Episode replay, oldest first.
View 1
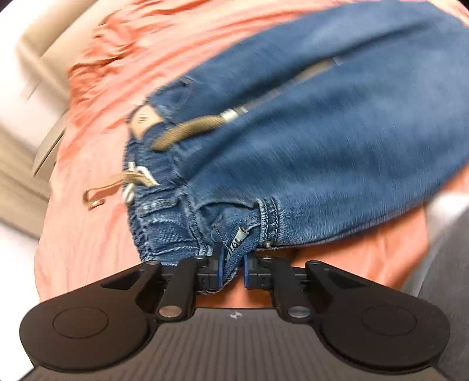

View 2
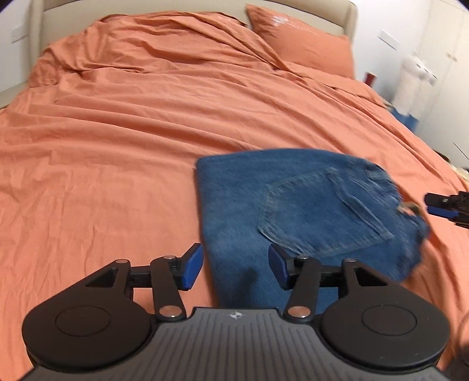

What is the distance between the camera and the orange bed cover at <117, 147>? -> 28.6 cm
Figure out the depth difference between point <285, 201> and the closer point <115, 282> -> 17.5 cm
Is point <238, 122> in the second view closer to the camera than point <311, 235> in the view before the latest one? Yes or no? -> No
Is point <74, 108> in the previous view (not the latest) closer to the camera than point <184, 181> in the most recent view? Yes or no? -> No
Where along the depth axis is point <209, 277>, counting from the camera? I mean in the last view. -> 19.9 cm
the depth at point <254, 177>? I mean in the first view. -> 15.4 cm
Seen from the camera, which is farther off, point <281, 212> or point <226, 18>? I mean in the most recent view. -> Point <226, 18>
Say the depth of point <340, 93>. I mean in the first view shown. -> 15.1 cm
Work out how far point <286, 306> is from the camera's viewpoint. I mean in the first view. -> 6.2 cm
